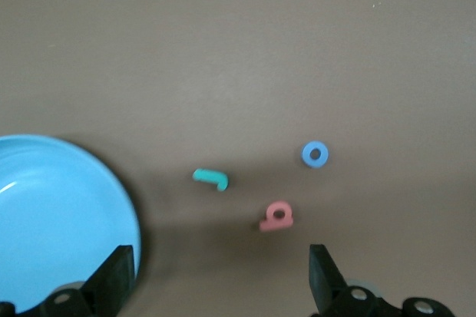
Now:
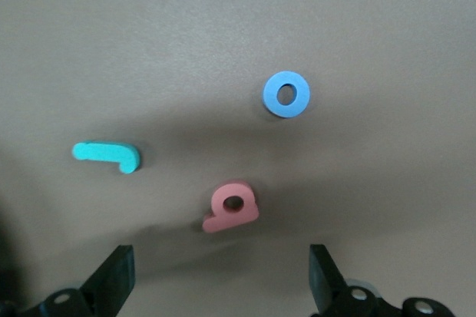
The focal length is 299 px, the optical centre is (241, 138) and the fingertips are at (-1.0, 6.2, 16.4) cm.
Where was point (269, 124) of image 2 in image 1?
[304, 170]
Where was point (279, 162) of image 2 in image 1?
[307, 192]
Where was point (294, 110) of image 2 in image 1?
[319, 163]
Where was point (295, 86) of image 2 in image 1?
[320, 150]
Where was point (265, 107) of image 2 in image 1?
[302, 160]
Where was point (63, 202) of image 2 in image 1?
[181, 204]
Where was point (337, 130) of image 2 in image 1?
[342, 177]
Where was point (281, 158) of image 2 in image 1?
[309, 190]
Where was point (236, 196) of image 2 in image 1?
[280, 210]
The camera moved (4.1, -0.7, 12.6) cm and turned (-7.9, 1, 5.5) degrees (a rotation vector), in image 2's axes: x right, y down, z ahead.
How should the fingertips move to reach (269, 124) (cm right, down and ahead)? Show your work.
Same point in image 1: (304, 170)
Lens distortion: small
Without the rotation = (304, 170) rotated by (7.9, -1, -5.5) degrees = (299, 123)
Shift in x = 299 - 269 = 30 px
Pixels from centre = 299 - 241 = 58 px
Depth = (focal length * move right - pixels from centre * move ahead) / shift = (299 * 4.1 - 58 * 12.6) / 30 = (1225.9 - 730.8) / 30 = 495.1 / 30 = 16.5 cm
Right of the camera = (x - centre x) * depth / focal length = (269 - 241) * 16.5 / 299 = 1.5 cm
Down from the camera = (y - centre y) * depth / focal length = (124 - 138) * 16.5 / 299 = -0.8 cm
From the fingertips = (right, down, depth) - fingertips = (1.5, -0.8, 16.5) - (-1.0, 6.2, 16.4) = (2.5, -7.0, 0.1) cm
Between the fingers? no
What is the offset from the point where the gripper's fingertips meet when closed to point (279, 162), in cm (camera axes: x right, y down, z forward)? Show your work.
Same point in image 1: (307, 192)
Lens distortion: small
Without the rotation = (307, 192) rotated by (7.9, -1, -5.5) degrees = (304, 144)
Shift in x = 304 - 279 = 25 px
Pixels from centre = 304 - 241 = 63 px
Depth = (focal length * move right - pixels from centre * move ahead) / shift = (299 * 4.1 - 63 * 12.6) / 25 = (1225.9 - 793.8) / 25 = 432.1 / 25 = 17.3 cm
Right of the camera = (x - centre x) * depth / focal length = (279 - 241) * 17.3 / 299 = 2.2 cm
Down from the camera = (y - centre y) * depth / focal length = (162 - 138) * 17.3 / 299 = 1.4 cm
From the fingertips = (right, down, depth) - fingertips = (2.2, 1.4, 17.3) - (-1.0, 6.2, 16.4) = (3.2, -4.8, 0.9) cm
Between the fingers? no
